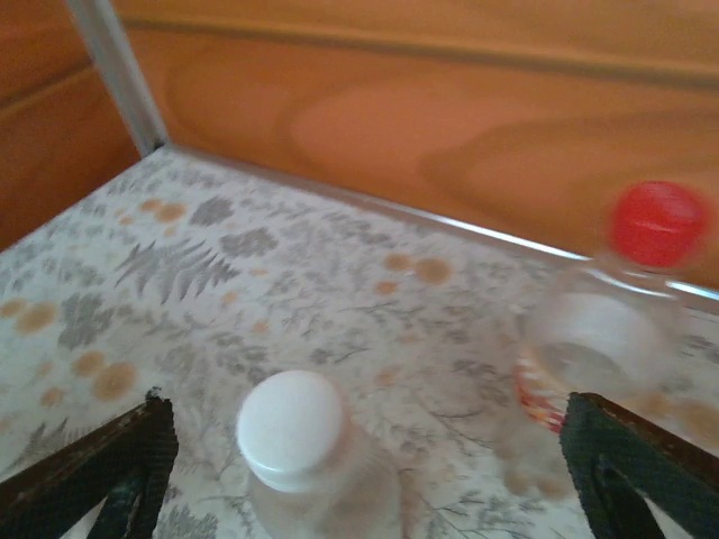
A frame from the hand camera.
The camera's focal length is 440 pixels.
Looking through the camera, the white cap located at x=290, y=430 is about 0.148 meters away.
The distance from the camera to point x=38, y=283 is 0.508 meters.
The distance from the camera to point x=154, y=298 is 0.476 meters.
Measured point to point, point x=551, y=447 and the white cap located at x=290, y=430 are 0.260 meters apart.
